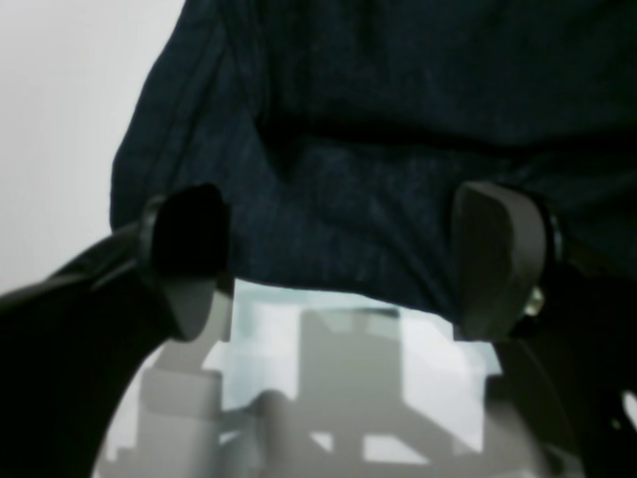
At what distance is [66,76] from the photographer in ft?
0.505

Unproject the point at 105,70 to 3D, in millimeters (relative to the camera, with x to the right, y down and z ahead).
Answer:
(-83, -67, 149)

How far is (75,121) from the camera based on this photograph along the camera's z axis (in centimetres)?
15.1

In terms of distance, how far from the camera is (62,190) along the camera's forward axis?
0.150 meters

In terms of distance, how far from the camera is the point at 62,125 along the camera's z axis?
5.99 inches

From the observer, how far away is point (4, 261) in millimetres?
155

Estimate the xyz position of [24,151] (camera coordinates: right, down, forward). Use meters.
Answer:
(-0.120, -0.036, 0.157)

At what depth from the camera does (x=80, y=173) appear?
0.148 m

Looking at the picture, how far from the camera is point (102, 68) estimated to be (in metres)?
0.150

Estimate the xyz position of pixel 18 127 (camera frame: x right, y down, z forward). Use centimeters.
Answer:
(-12.4, -4.6, 15.9)

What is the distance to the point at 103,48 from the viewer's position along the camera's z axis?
0.493 ft

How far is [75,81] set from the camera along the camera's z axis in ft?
0.500
